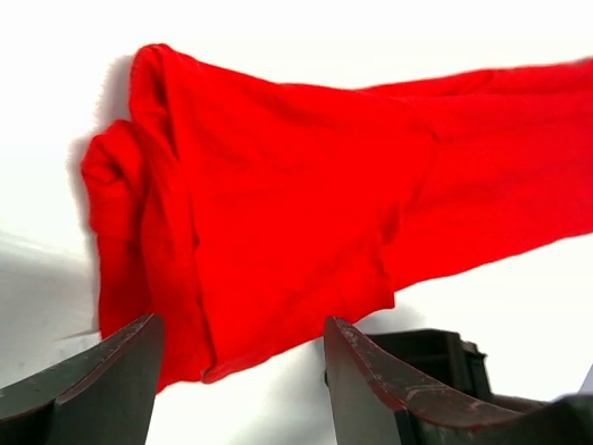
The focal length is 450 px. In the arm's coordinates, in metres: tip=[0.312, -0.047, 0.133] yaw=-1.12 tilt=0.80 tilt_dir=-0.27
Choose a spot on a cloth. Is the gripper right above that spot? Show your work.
Cloth: pixel (260, 209)
Going straight down, the gripper lands at: (155, 269)
Offset right in the picture ≈ 0.068 m
Offset up in the picture ≈ 0.021 m
Picture right, in the arm's axes = (cos(yaw), sin(yaw)) = (cos(-1.12), sin(-1.12)) = (0.436, -0.900)
Picture up, in the arm's axes = (-sin(yaw), cos(yaw)) = (0.900, 0.436)
Move = offset right × picture right + offset up × picture up = 0.068 × (0.436, -0.900) + 0.021 × (0.900, 0.436) = (0.049, -0.052) m
New position = tip + move = (0.312, -0.047) + (0.049, -0.052) = (0.361, -0.099) m
Distance to move = √(0.049² + (-0.052)²) = 0.071 m
Lined up (within 0.02 m)? 0.071 ≥ 0.02, so no
